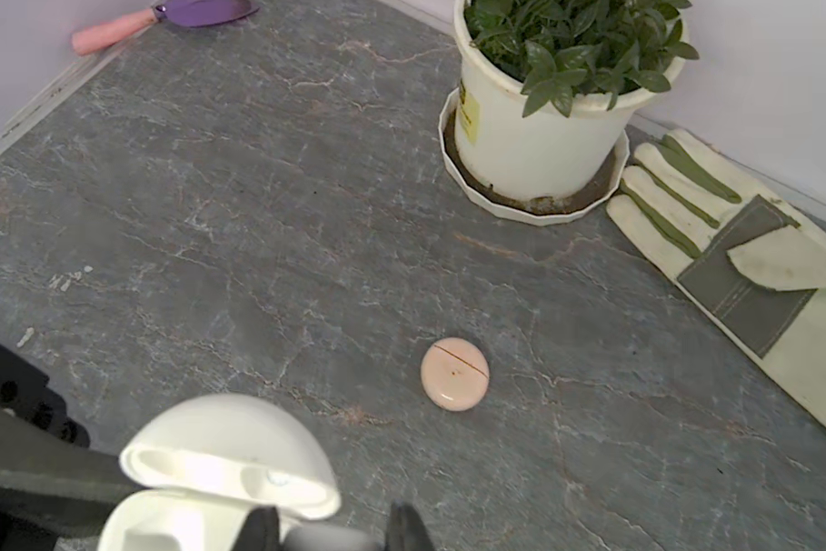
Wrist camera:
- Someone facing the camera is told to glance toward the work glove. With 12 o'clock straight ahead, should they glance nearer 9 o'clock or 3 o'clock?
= 9 o'clock
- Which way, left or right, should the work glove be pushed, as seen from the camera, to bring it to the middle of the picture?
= left
